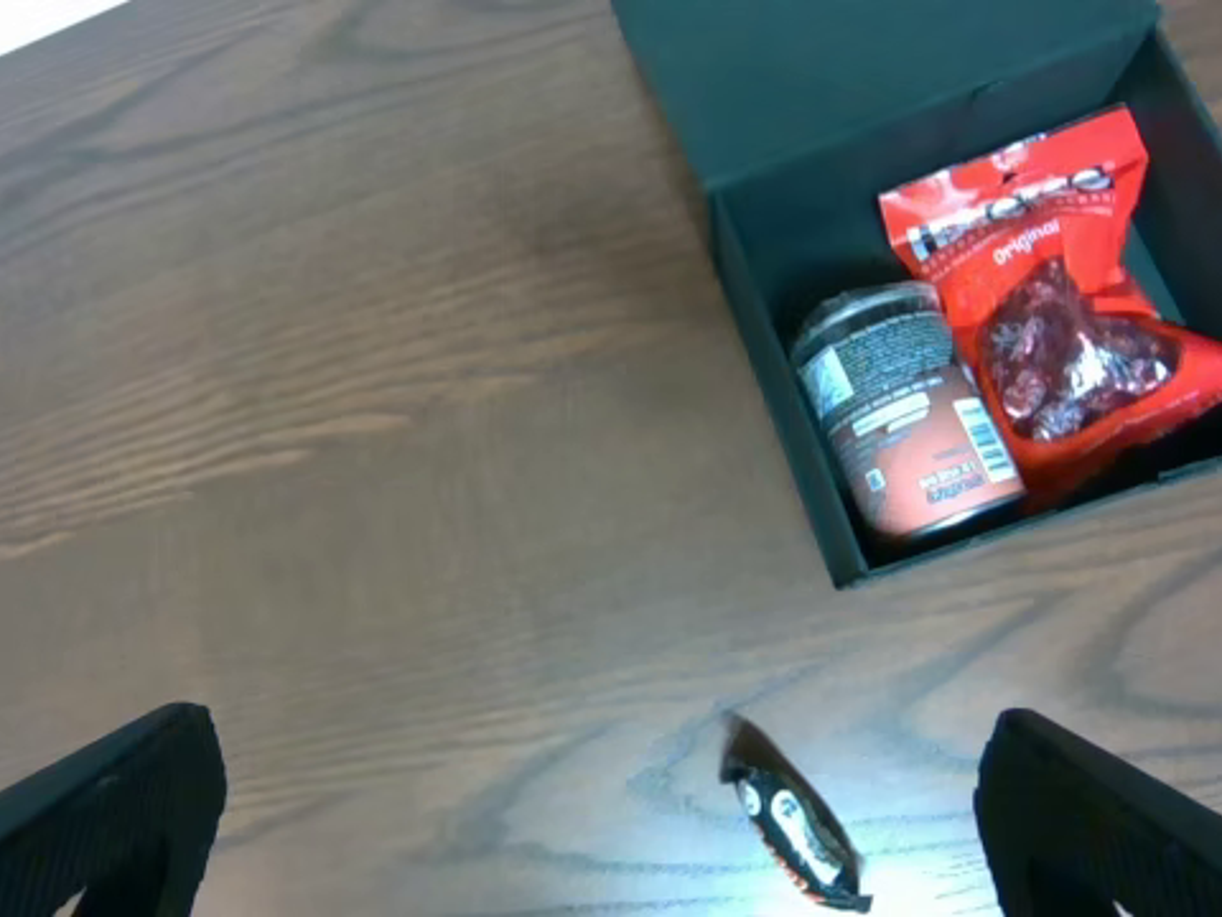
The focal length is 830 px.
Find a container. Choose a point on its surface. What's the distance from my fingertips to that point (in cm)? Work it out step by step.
Where the fingertips would meet: at (583, 751), depth ≈ 9.5 cm
Container: at (899, 408), depth ≈ 34.2 cm
Forward = object depth - fingertip depth = 34.2 - 9.5 = 24.7 cm
Right of the fingertips ≈ 12.8 cm
Down from the fingertips ≈ -5.4 cm
Straight-line distance = √(forward² + right² + down²) = √(24.7² + 12.8² + (-5.4)²) = 28.3 cm
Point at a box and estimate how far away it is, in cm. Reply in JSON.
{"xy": [831, 98], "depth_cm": 36.9}
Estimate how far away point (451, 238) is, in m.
0.472
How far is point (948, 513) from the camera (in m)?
0.328
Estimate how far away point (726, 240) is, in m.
0.374
